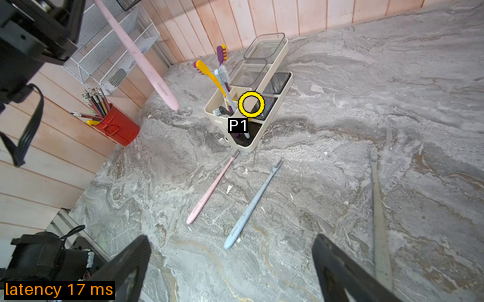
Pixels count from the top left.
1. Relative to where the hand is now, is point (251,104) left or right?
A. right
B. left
A. right
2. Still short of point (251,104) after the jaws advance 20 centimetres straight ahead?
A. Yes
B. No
A. Yes
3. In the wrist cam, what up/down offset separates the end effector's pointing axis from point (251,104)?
1.3 centimetres up
